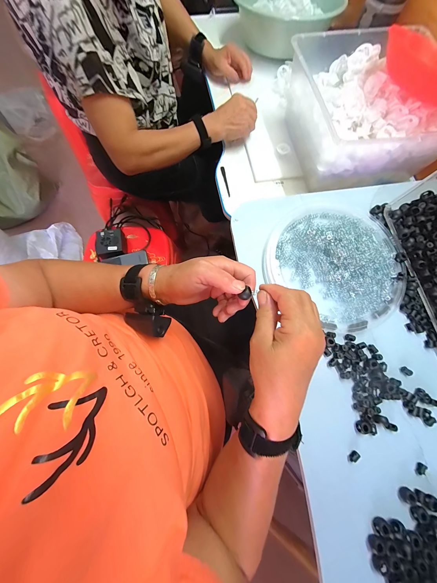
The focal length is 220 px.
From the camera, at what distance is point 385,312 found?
0.367 meters

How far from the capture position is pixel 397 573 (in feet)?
0.862

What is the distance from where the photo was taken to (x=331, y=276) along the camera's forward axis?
0.377 meters

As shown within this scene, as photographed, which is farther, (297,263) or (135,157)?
(135,157)

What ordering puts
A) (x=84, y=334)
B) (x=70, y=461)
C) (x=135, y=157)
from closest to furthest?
(x=70, y=461)
(x=84, y=334)
(x=135, y=157)

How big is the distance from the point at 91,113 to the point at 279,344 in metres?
0.526

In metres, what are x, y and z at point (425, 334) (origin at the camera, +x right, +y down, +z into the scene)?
(0.345, 0.071, 0.364)

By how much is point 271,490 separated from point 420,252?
425 millimetres

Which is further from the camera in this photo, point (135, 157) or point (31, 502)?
point (135, 157)

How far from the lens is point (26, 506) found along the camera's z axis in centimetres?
12.9

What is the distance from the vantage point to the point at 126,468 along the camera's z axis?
174 mm

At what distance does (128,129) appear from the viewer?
17.30 inches

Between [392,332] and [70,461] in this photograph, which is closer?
[70,461]

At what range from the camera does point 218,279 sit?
249 millimetres

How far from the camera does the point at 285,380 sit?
20.4 centimetres

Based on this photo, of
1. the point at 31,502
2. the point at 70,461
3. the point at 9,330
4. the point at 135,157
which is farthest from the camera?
the point at 135,157

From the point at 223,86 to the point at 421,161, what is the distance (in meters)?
0.558

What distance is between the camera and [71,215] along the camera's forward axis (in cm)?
133.0

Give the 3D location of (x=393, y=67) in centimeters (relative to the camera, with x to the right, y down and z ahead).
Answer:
(32.1, -41.1, 40.1)

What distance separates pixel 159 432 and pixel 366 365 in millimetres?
319

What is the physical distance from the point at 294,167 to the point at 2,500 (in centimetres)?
65.7

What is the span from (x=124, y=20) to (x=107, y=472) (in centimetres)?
69.2

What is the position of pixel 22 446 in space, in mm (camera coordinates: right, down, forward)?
(-129, 102, 144)
